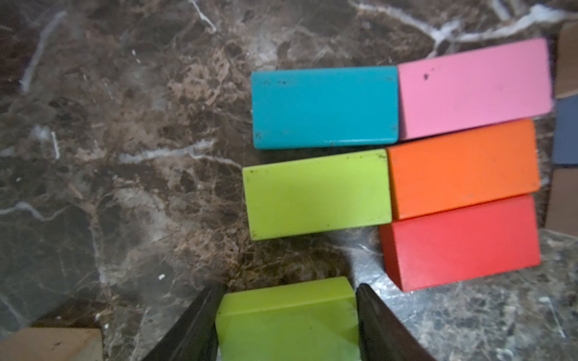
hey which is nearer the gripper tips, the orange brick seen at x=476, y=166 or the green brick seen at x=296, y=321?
green brick

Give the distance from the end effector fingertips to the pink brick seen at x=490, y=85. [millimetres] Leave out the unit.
120

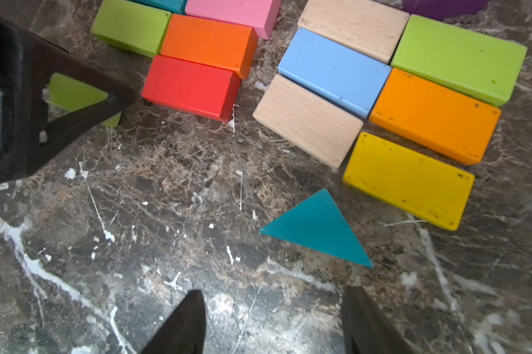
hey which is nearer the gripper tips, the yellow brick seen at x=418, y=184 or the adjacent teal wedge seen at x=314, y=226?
adjacent teal wedge

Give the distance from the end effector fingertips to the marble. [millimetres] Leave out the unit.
190

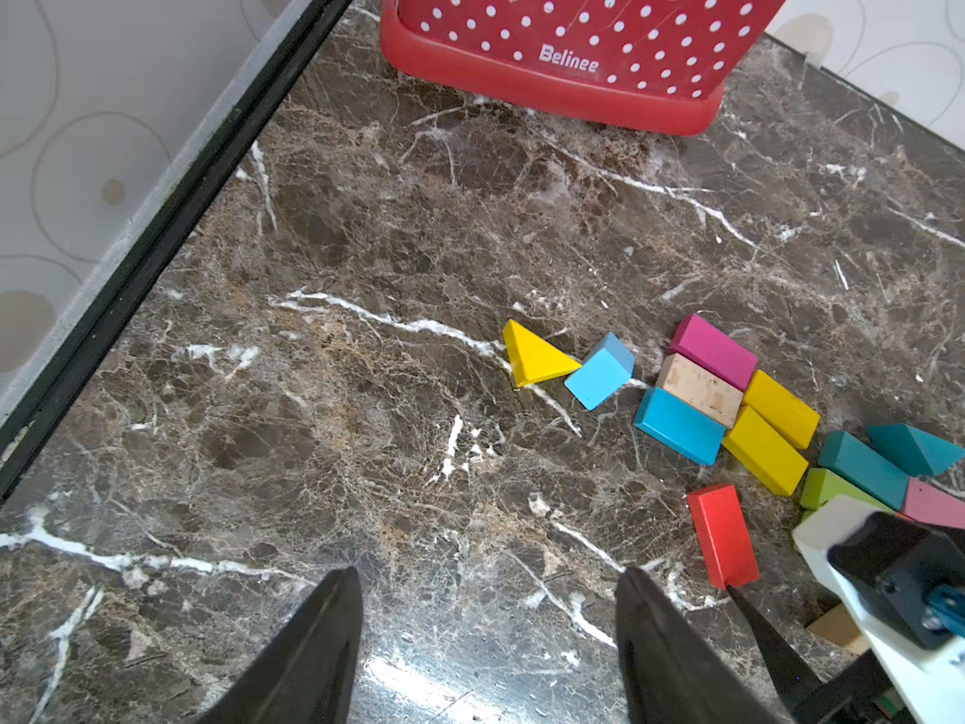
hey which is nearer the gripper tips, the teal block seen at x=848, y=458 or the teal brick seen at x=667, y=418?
teal brick

